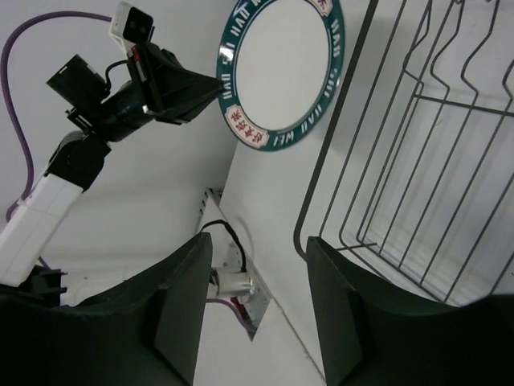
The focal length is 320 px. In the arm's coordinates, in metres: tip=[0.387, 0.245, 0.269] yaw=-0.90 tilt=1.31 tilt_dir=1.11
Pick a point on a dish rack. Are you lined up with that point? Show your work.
Dish rack: at (409, 195)
Going straight down, the gripper lands at: (505, 250)
Offset right in the picture ≈ -0.091 m
Offset up in the picture ≈ 0.069 m
Picture right, in the arm's axes = (cos(yaw), sin(yaw)) = (cos(-0.90), sin(-0.90)) = (0.622, -0.783)
Picture up, in the arm's axes = (-sin(yaw), cos(yaw)) = (0.783, 0.622)
Move = offset right × picture right + offset up × picture up = -0.091 × (0.622, -0.783) + 0.069 × (0.783, 0.622) = (-0.003, 0.114) m
Target = tip + move = (0.387, 0.245) + (-0.003, 0.114) = (0.384, 0.359) m
Distance to move = √((-0.003)² + 0.114²) = 0.114 m
Lined up (within 0.02 m)? 0.114 ≥ 0.02, so no
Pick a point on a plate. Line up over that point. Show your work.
Plate: at (281, 54)
Going straight down, the gripper lands at: (505, 250)
Offset right in the picture ≈ -0.117 m
Offset up in the picture ≈ 0.214 m
Picture right, in the arm's axes = (cos(yaw), sin(yaw)) = (cos(-0.90), sin(-0.90)) = (0.622, -0.783)
Picture up, in the arm's axes = (-sin(yaw), cos(yaw)) = (0.783, 0.622)
Move = offset right × picture right + offset up × picture up = -0.117 × (0.622, -0.783) + 0.214 × (0.783, 0.622) = (0.095, 0.225) m
Target = tip + move = (0.387, 0.245) + (0.095, 0.225) = (0.482, 0.470) m
Distance to move = √(0.095² + 0.225²) = 0.244 m
Lined up before moving (within 0.02 m)? 0.244 ≥ 0.02, so no
